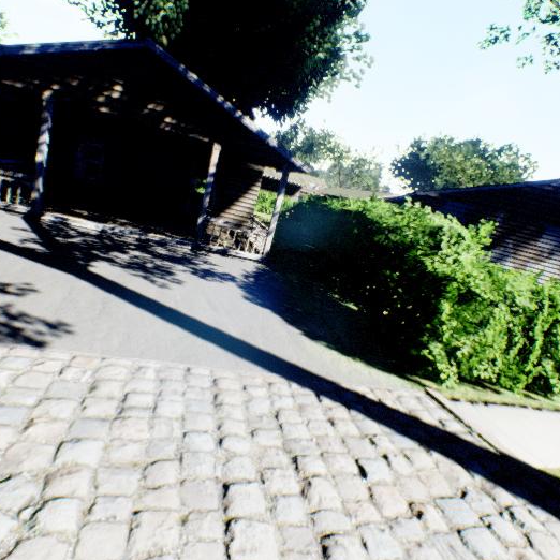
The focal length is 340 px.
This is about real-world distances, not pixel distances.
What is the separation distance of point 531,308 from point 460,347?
4.48ft

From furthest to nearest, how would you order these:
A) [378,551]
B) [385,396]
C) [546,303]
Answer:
[546,303] → [385,396] → [378,551]

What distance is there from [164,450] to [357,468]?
195 centimetres

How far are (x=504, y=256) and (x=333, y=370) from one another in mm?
17158

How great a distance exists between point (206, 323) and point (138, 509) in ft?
12.3

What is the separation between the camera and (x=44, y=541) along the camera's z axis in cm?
231

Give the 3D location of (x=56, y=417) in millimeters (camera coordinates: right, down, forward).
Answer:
(-2101, 1281, 3295)

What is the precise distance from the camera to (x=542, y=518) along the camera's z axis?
12.4ft

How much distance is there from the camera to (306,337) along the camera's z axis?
690 centimetres

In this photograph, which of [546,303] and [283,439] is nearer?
[283,439]

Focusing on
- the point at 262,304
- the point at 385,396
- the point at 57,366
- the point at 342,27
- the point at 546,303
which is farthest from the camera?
the point at 342,27

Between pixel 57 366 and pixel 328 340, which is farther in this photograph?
pixel 328 340

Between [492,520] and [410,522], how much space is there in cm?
97

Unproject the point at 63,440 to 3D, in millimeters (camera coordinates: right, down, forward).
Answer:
(-1884, 1384, 3073)

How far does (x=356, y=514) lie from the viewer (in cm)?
319

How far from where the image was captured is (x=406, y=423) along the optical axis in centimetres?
483

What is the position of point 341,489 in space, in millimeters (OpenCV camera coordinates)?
(575, 1957, 3390)

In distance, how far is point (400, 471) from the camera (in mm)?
3845

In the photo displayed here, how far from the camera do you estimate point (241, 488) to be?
309cm

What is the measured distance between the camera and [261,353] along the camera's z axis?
18.8 feet

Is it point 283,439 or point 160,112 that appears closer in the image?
point 283,439

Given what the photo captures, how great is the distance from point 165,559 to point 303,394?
8.84 ft

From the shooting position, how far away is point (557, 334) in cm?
688
